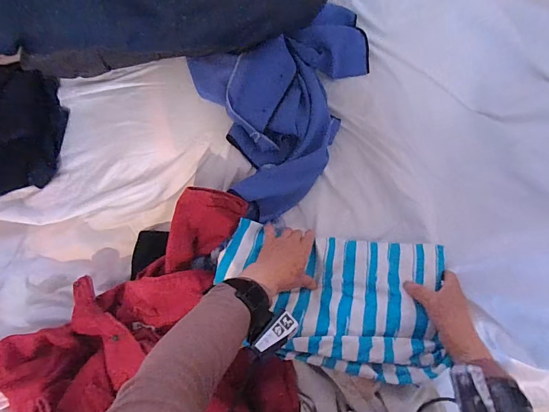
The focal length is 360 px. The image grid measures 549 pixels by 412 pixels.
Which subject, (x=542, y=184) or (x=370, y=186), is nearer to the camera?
(x=542, y=184)

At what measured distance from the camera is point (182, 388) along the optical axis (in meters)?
0.305

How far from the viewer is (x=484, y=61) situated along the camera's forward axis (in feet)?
2.197

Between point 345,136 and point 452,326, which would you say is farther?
point 345,136

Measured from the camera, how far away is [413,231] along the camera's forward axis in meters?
0.633

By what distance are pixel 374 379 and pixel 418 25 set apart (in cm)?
66.6

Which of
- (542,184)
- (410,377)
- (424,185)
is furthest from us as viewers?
(424,185)

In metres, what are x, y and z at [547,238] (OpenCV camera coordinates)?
(0.399, 0.048, 0.528)

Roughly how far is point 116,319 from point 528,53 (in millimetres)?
854

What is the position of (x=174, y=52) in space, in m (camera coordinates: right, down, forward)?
(-0.178, -0.274, 0.642)

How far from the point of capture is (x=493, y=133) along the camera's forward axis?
2.119 ft

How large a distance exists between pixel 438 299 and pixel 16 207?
2.669 feet

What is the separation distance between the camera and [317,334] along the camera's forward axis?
53.4cm

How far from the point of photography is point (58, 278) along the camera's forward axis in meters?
0.700

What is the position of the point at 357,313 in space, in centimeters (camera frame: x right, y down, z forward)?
(12.5, 16.2, 54.6)

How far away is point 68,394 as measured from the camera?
555 mm

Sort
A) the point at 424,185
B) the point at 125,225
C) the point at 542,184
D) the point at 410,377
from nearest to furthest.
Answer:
the point at 410,377
the point at 542,184
the point at 424,185
the point at 125,225

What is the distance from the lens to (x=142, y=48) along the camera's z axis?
2.093 feet

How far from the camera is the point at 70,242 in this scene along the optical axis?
735 millimetres

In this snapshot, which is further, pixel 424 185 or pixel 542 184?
pixel 424 185

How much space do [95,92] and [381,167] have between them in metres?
0.607

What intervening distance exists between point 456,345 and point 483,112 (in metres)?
0.431

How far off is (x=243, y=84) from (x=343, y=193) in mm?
275
